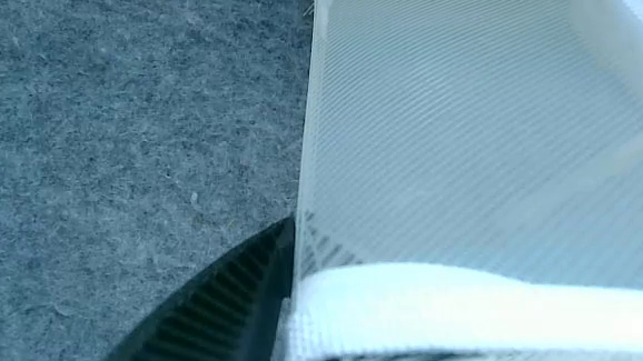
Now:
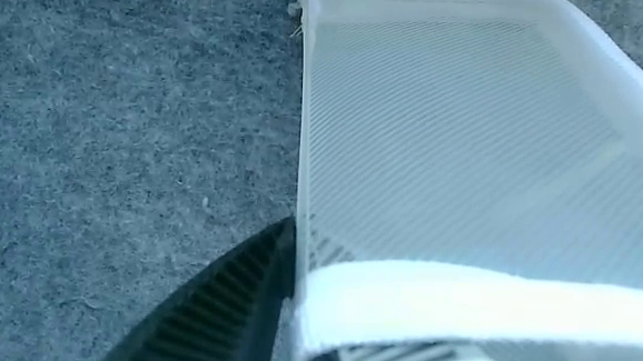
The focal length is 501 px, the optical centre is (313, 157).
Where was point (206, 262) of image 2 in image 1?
[192, 265]
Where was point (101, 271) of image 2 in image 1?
[76, 273]
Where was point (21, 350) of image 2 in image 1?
out of view
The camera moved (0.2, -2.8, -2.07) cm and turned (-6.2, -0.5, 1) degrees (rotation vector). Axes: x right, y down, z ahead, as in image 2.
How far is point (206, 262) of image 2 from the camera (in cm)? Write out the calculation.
In image 1: (192, 265)
Lens distortion: small
Without the rotation = (192, 265) rotated by (6.2, 0.5, -1) degrees = (200, 211)
Disparity in y = 211 - 262 = -51 px
Pixels from centre = 211 - 157 = 54 px
Depth = (focal length * move down - pixels from centre * move ahead) / disparity = (501 * (-2.8) - 54 * (-2.07)) / (-51) = (-1402.8 - (-111.78)) / (-51) = -1291.02 / (-51) = 25.3 cm
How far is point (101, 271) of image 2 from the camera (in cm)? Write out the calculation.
In image 1: (76, 273)
Lens distortion: small
Without the rotation = (76, 273) rotated by (6.2, 0.5, -1) degrees = (87, 221)
Disparity in y = 221 - 271 = -50 px
Pixels from centre = 221 - 157 = 64 px
Depth = (focal length * move down - pixels from centre * move ahead) / disparity = (501 * (-2.8) - 64 * (-2.07)) / (-50) = (-1402.8 - (-132.48)) / (-50) = -1270.32 / (-50) = 25.4 cm
